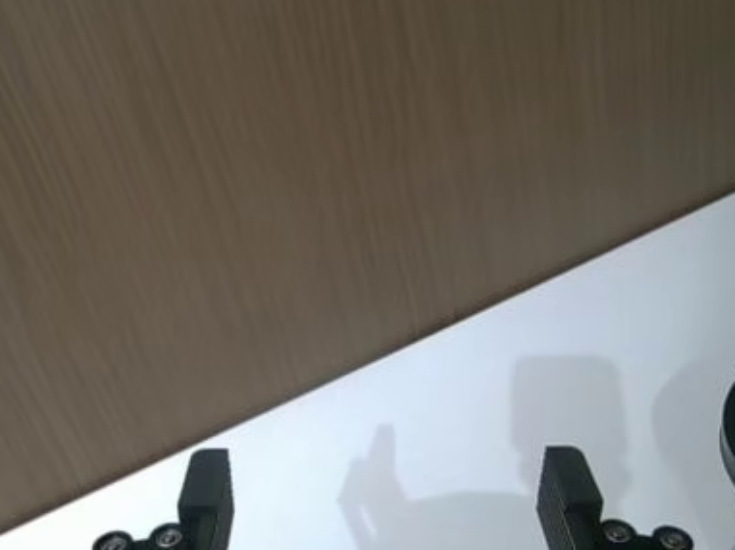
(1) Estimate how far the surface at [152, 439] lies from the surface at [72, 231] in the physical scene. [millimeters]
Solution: About 120 mm.
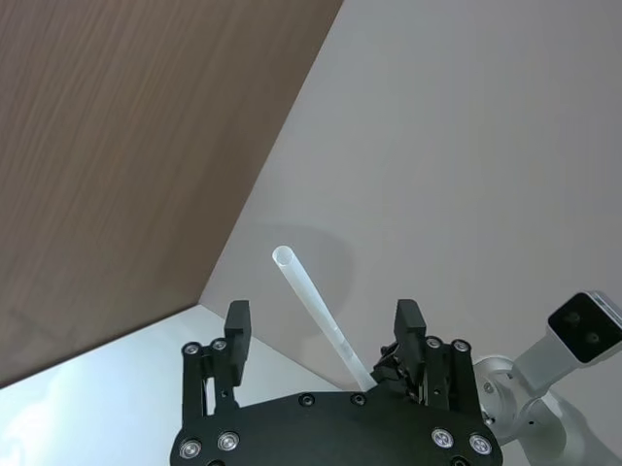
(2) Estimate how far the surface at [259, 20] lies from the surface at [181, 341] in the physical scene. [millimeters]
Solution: About 505 mm.
